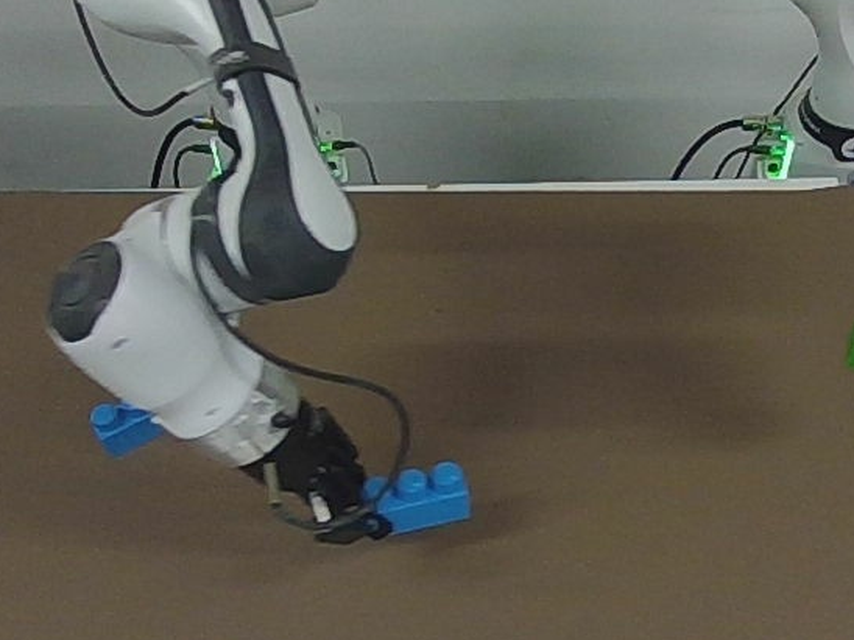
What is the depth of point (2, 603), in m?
0.91
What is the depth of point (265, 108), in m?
0.67
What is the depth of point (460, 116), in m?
1.94
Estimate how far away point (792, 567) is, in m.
0.94
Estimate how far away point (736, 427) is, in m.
1.04
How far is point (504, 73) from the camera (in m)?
1.85
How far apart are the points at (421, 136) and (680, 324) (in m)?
1.04
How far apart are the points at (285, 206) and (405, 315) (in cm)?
47.5
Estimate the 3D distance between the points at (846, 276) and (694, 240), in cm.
19.1
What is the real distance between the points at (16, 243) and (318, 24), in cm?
78.4
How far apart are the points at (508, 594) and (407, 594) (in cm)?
9.8
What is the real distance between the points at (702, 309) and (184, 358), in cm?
65.1
